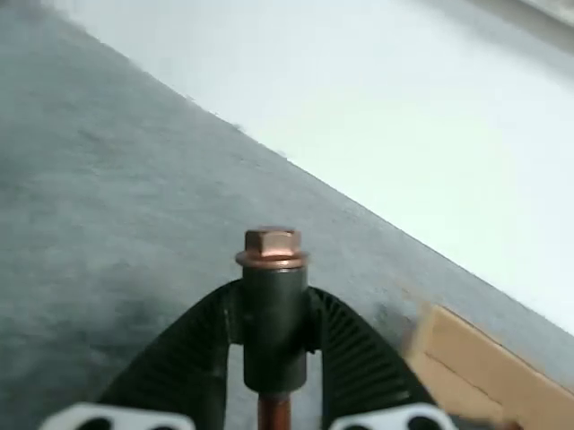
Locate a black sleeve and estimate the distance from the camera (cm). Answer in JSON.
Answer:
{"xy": [273, 336], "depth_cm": 11.1}

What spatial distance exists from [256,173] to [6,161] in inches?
8.18

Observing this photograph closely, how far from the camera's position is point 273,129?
0.462 meters

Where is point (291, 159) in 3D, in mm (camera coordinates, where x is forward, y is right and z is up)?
(467, -7, 65)

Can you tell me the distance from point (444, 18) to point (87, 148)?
32.6 centimetres

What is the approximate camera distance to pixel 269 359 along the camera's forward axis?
111mm

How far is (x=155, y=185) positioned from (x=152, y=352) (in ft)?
0.833

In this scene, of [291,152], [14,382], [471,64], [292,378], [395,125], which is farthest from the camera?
[291,152]

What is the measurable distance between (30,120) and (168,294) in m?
0.200

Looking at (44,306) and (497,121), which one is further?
(497,121)

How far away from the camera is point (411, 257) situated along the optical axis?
0.410 m

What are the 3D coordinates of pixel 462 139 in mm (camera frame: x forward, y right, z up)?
(394, 160, 74)

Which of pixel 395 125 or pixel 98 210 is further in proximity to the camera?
pixel 395 125

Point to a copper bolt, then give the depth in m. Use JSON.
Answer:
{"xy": [271, 248], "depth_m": 0.112}

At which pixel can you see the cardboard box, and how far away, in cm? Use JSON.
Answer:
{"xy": [475, 367], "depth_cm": 28.9}

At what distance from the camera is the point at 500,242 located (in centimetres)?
41.8

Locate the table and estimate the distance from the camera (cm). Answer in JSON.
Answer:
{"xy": [108, 198], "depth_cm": 29.0}

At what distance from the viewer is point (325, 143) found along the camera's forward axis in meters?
0.446

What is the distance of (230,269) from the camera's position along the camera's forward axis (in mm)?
284

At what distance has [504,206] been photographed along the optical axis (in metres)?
0.403

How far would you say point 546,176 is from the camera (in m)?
0.380
